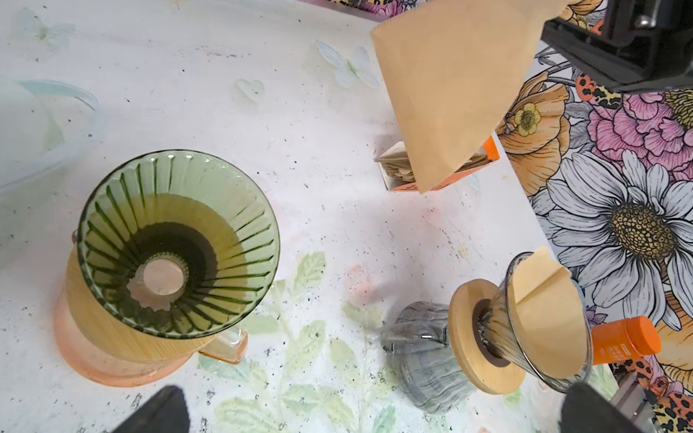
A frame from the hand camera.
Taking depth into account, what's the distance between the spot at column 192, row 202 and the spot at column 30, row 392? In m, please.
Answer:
approx 0.163 m
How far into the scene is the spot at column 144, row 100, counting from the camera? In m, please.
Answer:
Somewhere near 0.402 m.
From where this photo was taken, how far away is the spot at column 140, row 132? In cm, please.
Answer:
Around 38.6 cm.
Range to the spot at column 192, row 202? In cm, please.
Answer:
I'd estimate 25.4 cm.
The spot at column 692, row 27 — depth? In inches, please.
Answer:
6.0 in, roughly.
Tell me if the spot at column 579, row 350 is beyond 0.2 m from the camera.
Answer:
yes
